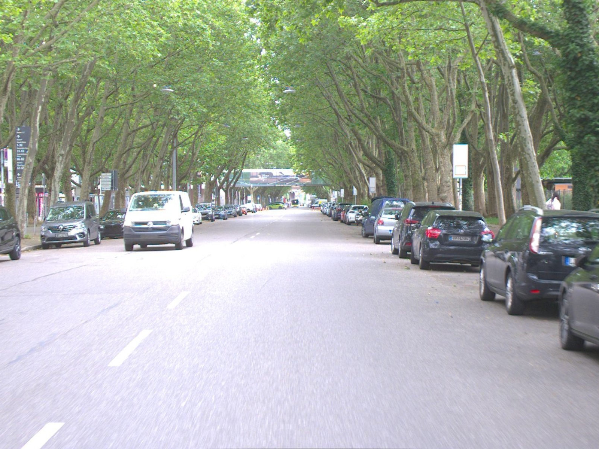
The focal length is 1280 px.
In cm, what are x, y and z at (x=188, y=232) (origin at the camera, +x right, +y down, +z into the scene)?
(-360, 27, 4166)

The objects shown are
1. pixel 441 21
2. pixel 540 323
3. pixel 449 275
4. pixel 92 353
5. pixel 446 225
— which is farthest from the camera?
pixel 441 21

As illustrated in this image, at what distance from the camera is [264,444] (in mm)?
8100

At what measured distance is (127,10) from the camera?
51100 millimetres

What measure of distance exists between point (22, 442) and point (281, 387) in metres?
2.86

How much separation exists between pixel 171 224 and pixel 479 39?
1445 centimetres

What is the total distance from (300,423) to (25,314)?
9234 mm

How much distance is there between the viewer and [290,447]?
8.00 meters

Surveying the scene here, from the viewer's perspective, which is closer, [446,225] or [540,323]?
[540,323]

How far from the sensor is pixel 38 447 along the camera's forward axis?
311 inches

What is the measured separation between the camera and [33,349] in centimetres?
1311

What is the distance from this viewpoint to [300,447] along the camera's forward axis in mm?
7980

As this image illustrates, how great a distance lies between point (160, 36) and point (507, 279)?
3895 cm

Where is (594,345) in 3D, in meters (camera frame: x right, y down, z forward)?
(3.13, 1.28, 13.61)

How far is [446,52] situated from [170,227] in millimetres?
14857

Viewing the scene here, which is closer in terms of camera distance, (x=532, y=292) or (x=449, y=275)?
(x=532, y=292)

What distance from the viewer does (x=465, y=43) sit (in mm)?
48584

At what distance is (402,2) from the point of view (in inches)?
1357

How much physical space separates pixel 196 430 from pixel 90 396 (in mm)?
1727

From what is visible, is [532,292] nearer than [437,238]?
Yes

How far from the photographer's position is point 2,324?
15.7 meters

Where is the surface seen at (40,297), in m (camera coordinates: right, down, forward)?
(-4.02, 1.12, 19.93)

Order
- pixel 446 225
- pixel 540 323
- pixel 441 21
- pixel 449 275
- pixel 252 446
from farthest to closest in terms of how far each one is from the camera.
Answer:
pixel 441 21 > pixel 446 225 > pixel 449 275 > pixel 540 323 > pixel 252 446
